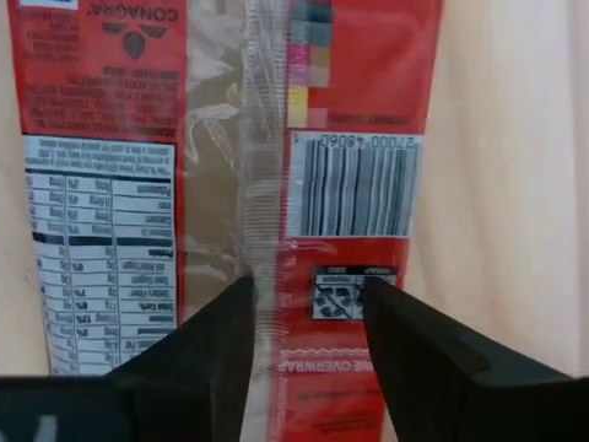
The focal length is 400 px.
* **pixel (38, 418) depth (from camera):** 3.4 cm
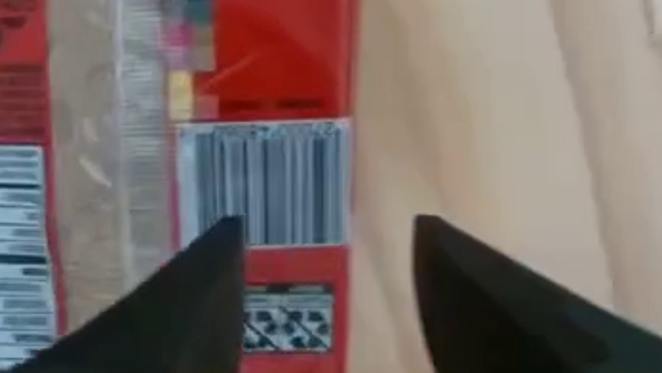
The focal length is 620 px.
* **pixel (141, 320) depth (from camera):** 6.7 cm
